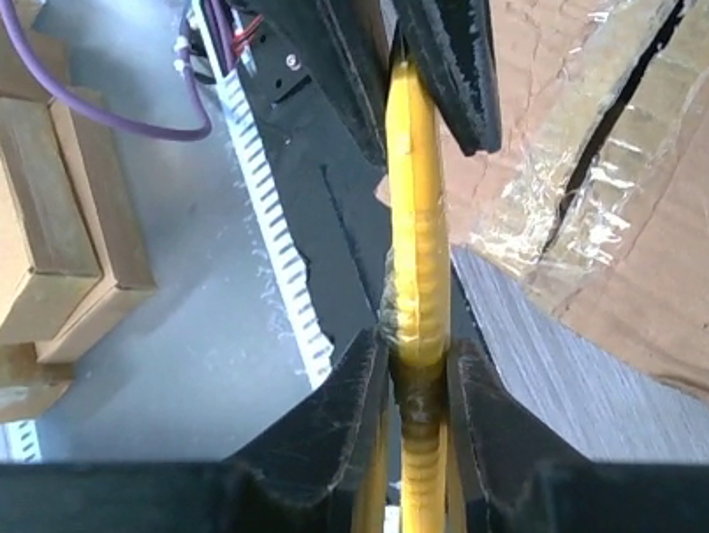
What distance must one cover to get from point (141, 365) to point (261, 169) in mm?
195

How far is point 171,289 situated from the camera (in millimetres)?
558

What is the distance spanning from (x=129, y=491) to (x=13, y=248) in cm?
55.8

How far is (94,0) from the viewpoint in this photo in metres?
0.663

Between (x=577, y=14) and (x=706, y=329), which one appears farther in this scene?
(x=577, y=14)

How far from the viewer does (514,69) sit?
26.6cm

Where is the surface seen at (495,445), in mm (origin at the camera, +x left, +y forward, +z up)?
(-17, 83, -22)

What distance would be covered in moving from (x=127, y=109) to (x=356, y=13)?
0.567 meters

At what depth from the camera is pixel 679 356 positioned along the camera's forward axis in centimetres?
21.1

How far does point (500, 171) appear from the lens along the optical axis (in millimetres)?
266

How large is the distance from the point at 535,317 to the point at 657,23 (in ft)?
0.569

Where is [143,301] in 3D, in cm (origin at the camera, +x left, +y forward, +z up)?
(16.8, 57.6, -2.8)

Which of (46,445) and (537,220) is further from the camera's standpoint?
(46,445)

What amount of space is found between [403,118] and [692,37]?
162 mm

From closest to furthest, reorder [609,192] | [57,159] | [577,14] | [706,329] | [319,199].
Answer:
1. [706,329]
2. [609,192]
3. [577,14]
4. [319,199]
5. [57,159]

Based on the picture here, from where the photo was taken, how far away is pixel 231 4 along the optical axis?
51.0 centimetres

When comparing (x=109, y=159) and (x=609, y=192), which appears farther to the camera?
(x=109, y=159)

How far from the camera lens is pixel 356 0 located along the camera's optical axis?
9.3 centimetres

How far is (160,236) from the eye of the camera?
1.875ft

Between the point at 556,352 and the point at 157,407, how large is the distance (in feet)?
1.107

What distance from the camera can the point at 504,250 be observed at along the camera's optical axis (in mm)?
257

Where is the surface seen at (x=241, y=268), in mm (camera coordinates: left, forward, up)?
(79, 507, -1)

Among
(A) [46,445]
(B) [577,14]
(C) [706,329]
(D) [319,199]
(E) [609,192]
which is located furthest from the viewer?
(A) [46,445]
